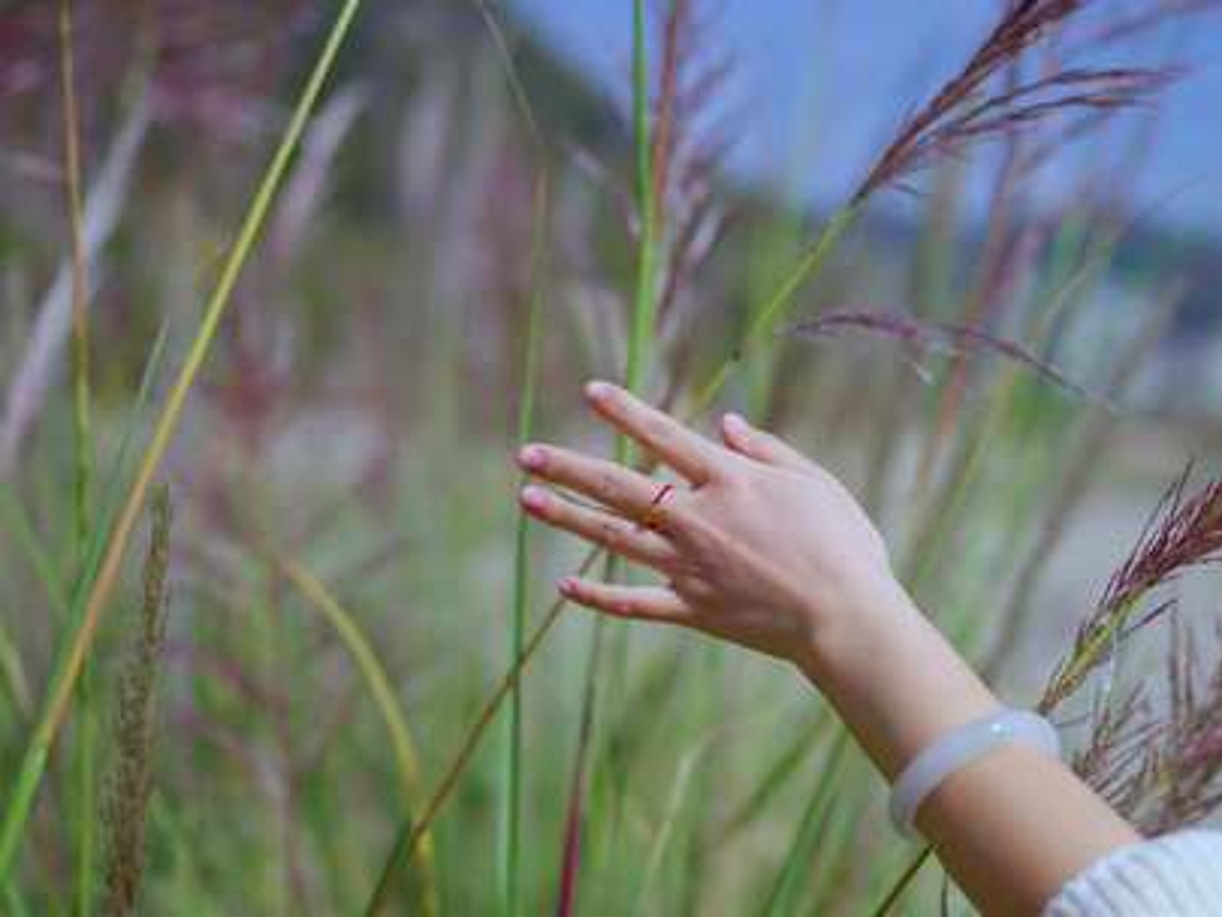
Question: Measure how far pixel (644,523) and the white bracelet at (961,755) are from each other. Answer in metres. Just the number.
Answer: 0.152

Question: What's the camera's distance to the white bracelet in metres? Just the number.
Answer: 0.924

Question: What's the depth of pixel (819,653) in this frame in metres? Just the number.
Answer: 0.941

